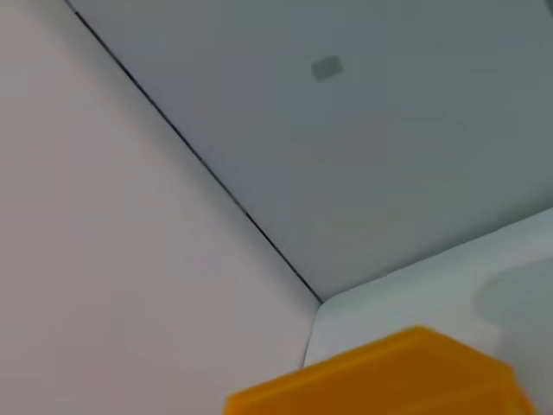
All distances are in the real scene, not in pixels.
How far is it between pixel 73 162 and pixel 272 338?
0.956 ft

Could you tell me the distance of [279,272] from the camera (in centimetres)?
67.7

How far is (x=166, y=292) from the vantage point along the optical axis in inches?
20.20

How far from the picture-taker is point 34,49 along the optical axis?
0.515 meters

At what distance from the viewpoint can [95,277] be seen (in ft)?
1.505

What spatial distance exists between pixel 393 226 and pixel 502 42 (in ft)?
0.750

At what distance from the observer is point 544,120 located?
0.530 m

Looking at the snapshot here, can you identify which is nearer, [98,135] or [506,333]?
[506,333]

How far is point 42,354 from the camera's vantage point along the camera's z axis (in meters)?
0.396

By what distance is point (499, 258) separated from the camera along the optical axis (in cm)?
54.0

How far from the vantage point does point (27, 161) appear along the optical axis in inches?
17.92

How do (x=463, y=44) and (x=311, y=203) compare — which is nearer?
(x=463, y=44)

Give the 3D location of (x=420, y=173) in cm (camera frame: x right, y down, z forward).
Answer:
(16.5, -4.0, 58.4)

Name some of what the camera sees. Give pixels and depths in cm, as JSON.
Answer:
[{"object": "yellow bin", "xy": [389, 380], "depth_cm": 37.0}]

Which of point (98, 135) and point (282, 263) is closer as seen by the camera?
point (98, 135)

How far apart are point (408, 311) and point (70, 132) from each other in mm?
391

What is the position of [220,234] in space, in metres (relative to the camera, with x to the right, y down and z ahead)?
(-0.058, 0.030, 0.616)
